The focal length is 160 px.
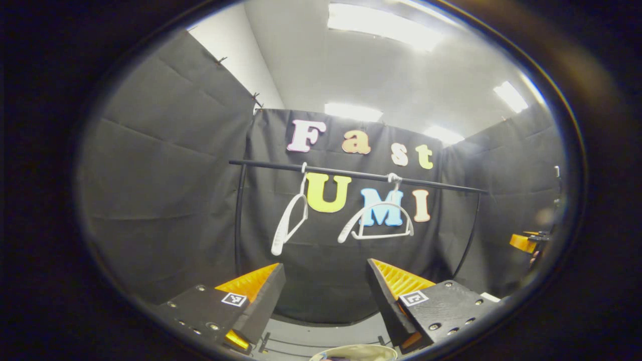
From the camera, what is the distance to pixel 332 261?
1.038m

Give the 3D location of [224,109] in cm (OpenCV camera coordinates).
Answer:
(-68.7, -60.4, 89.1)

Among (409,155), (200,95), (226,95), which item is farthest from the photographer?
(409,155)

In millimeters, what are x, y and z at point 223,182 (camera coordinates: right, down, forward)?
(-658, 0, 950)

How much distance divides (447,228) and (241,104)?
206.4cm

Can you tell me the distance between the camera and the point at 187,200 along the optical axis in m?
0.629

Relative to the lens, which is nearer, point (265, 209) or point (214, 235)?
point (214, 235)

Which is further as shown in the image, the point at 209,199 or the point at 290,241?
the point at 290,241

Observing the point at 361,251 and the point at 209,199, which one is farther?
the point at 361,251

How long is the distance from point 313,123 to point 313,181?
23.12 inches

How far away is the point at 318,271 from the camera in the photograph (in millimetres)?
1017

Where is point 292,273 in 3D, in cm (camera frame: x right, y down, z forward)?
(-20.4, 76.5, 100.1)

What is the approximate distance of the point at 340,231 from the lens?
3.620 ft

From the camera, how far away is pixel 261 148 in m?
1.192

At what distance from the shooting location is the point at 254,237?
3.381 ft

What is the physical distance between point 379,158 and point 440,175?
2.148 feet

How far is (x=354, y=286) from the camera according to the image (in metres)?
0.996

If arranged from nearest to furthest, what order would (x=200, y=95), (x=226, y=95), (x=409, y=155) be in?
1. (x=200, y=95)
2. (x=226, y=95)
3. (x=409, y=155)

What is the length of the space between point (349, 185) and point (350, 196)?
9.2cm

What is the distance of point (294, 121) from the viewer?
130.5cm

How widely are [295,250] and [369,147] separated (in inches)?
43.96

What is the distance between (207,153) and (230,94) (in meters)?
0.584

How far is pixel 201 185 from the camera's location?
0.747 metres
